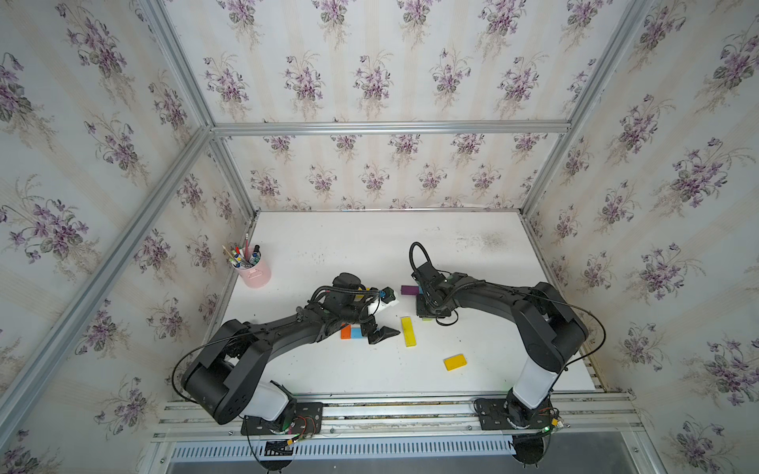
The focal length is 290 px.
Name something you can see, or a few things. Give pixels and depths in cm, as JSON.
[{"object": "yellow long block", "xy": [410, 336], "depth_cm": 88.4}, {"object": "yellow-orange block", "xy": [455, 362], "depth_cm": 83.9}, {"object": "pink pen cup", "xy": [257, 276], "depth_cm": 94.8}]
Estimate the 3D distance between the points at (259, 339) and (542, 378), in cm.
51.9
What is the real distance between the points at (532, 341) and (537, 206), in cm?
88.8
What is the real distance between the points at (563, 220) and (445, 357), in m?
0.67
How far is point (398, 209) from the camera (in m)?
1.28
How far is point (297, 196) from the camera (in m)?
1.22
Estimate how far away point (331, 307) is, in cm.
69.8
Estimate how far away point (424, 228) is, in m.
1.19
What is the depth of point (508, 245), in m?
1.13
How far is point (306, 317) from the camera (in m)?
0.61
